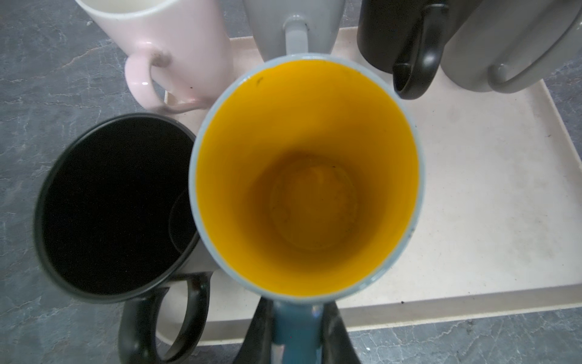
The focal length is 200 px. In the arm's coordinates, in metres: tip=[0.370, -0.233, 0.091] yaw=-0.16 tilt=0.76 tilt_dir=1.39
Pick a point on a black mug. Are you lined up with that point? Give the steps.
Black mug: at (112, 205)
Going straight down, the gripper lands at: (296, 294)
Gap right in the picture ≈ -0.107 m
Gap up in the picture ≈ 0.042 m
Picture right, in the arm's axes = (cos(yaw), sin(yaw)) = (cos(-0.16), sin(-0.16)) = (0.987, -0.159)
Picture up, in the arm's axes = (-sin(yaw), cos(yaw)) = (0.159, 0.987)
Move = gap right × picture right + gap up × picture up = -0.107 × (0.987, -0.159) + 0.042 × (0.159, 0.987) = (-0.099, 0.058) m
Goal = tip + move = (0.370, -0.233) + (-0.099, 0.058) = (0.271, -0.175) m
Distance to move = √((-0.099)² + 0.058²) = 0.115 m
Lined up (within 0.02 m)? 0.115 ≥ 0.02, so no
